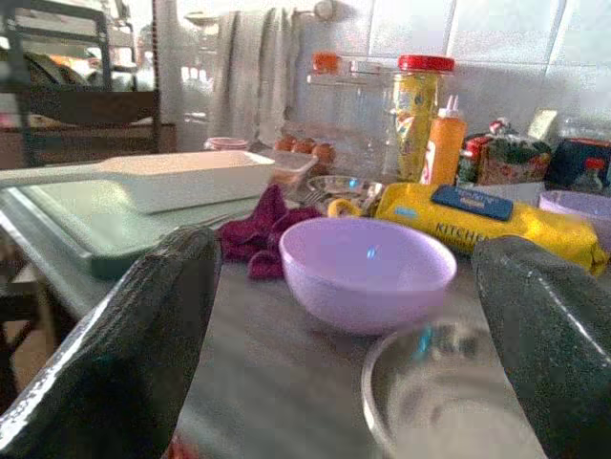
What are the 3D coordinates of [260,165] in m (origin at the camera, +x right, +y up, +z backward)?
(-0.062, 0.080, -0.539)

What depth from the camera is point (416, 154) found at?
0.744m

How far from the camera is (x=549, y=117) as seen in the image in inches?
25.22

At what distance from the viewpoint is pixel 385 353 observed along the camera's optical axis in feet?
0.809

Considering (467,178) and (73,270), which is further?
(467,178)

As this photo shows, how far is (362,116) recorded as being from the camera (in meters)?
0.860

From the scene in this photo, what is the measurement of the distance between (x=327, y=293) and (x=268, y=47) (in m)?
0.891

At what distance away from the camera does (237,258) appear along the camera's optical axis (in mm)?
412

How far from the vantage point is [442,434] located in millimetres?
218

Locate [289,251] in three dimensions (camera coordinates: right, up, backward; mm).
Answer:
(-13, -22, -318)

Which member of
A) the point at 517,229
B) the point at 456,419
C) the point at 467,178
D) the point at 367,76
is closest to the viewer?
the point at 456,419

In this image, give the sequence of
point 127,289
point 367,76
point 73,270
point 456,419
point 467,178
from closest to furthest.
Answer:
1. point 127,289
2. point 456,419
3. point 73,270
4. point 467,178
5. point 367,76

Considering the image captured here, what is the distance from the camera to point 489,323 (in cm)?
9.3

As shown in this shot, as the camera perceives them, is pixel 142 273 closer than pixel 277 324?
Yes

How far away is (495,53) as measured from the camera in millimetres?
716

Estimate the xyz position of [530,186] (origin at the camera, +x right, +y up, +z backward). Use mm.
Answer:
(339, 55, -583)

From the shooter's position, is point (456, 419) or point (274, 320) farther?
point (274, 320)

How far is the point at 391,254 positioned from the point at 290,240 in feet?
0.323

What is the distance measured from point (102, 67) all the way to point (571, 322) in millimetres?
1482

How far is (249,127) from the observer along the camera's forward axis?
3.586 feet

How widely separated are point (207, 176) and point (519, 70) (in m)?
0.591

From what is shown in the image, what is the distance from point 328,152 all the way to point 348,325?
1.897 ft

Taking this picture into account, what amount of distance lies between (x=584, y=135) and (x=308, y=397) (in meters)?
0.620
